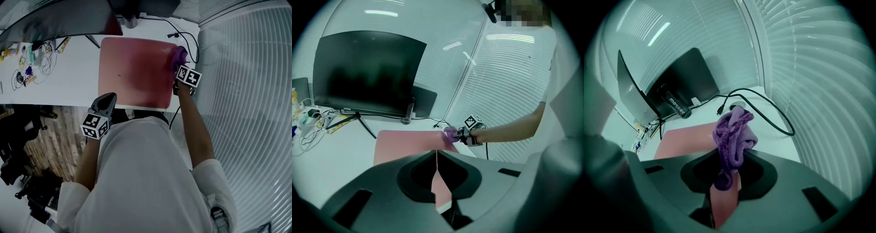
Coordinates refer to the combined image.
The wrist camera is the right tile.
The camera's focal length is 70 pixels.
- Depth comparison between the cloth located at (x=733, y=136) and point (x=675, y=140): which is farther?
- The farther one is point (x=675, y=140).
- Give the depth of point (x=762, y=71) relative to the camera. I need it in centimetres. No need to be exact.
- 27 cm.
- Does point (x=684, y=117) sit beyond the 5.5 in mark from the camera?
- Yes.
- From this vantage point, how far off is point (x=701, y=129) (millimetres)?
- 239 mm.
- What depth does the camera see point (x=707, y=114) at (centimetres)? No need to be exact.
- Approximately 30 cm.
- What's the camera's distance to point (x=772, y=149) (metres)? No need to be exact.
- Its depth is about 0.13 m.
